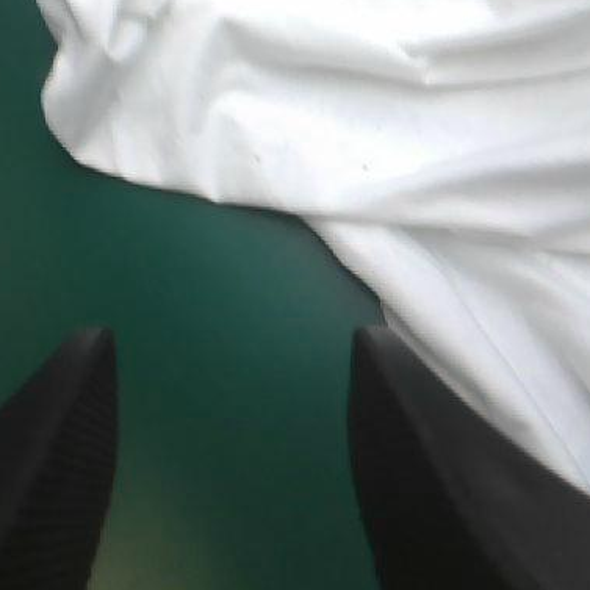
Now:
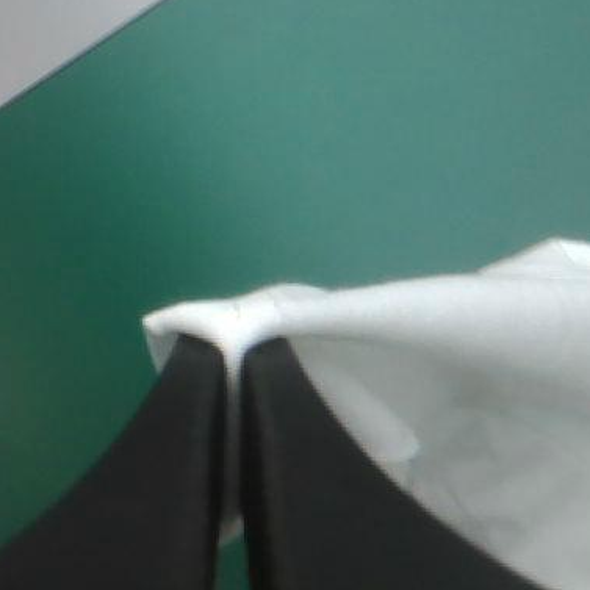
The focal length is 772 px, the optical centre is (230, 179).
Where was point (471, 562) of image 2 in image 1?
on the gripper
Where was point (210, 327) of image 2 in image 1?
moved
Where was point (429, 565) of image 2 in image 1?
on the gripper
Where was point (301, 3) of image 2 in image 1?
out of view
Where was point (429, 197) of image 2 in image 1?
out of view
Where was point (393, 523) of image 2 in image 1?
on the gripper
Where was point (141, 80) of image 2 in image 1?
out of view
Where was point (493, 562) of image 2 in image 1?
on the gripper
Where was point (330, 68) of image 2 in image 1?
out of view
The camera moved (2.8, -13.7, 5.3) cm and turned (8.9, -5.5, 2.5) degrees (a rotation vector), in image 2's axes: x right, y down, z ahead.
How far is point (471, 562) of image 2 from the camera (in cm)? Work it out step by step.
Match in image 1: it moves with the camera, so can't triangulate
Depth by eye ≈ 6.2 cm
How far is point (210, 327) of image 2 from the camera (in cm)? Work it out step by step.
Match in image 1: it moved, so can't triangulate
Depth by eye ≈ 11.1 cm
